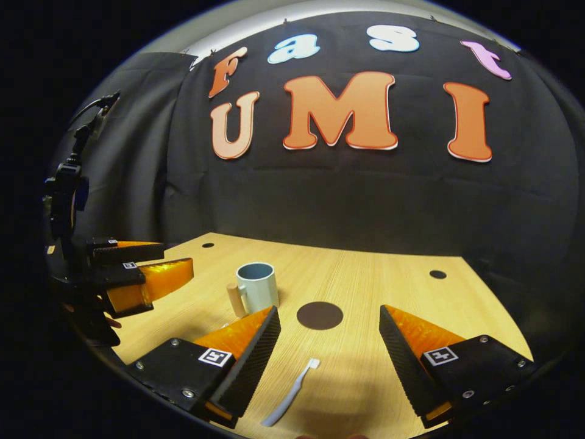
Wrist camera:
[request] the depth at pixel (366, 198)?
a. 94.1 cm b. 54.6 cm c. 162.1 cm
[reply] b.
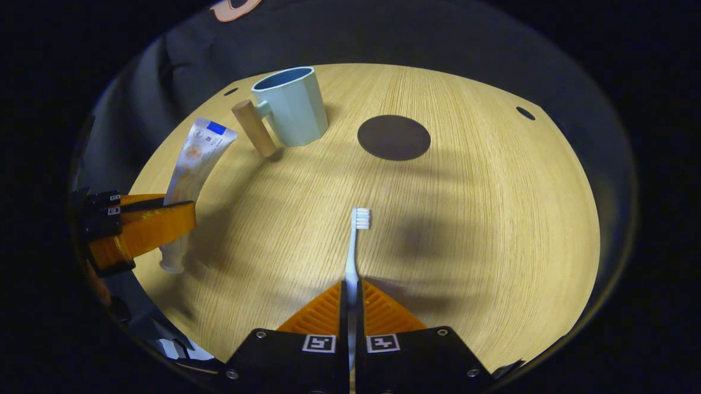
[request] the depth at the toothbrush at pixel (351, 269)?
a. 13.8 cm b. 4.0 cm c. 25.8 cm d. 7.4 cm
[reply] a.
